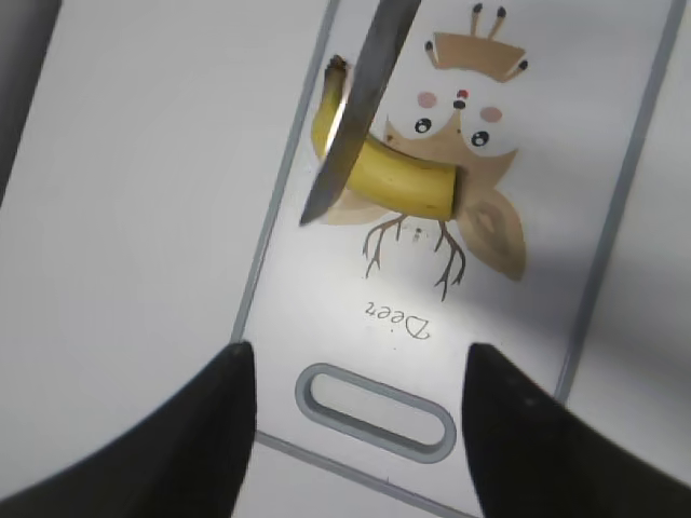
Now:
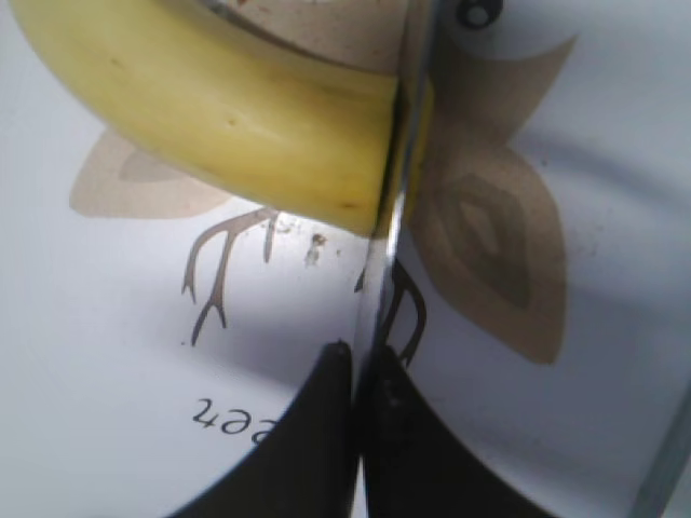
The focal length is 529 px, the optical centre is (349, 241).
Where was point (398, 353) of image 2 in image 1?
[454, 279]
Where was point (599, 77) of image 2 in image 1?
[528, 161]
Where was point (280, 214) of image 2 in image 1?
[403, 220]
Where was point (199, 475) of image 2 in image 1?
[367, 339]
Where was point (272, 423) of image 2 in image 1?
[400, 312]
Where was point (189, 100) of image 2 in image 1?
[378, 173]
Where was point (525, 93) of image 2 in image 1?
[499, 168]
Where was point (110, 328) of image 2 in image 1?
[333, 271]
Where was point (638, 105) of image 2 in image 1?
[545, 171]
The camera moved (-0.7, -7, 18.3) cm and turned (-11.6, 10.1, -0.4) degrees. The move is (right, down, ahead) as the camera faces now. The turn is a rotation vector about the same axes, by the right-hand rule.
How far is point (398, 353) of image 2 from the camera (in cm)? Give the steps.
Same point in image 1: (454, 279)
Lens distortion: small
With the camera's turn undone = (454, 279) rotated by (11.6, -10.1, 0.4) degrees = (360, 172)
Disparity in y = 172 - 353 = -181 px
Pixels from centre = 172 - 241 = -69 px
Depth = (focal length * move down - pixels from centre * move ahead) / disparity = (529 * (-7) - (-69) * 18.3) / (-181) = (-3703 - (-1262.7)) / (-181) = -2440.3 / (-181) = 13.5 cm
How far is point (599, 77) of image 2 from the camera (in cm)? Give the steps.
Same point in image 1: (528, 161)
Lens distortion: small
With the camera's turn undone = (528, 161) rotated by (11.6, -10.1, 0.4) degrees = (436, 53)
Disparity in x = 436 - 599 = -163 px
Pixels from centre = 436 - 349 = 87 px
Depth = (focal length * move right - pixels from centre * move ahead) / disparity = (529 * (-0.7) - 87 * 18.3) / (-163) = (-370.3 - 1592.1) / (-163) = -1962.4 / (-163) = 12.0 cm
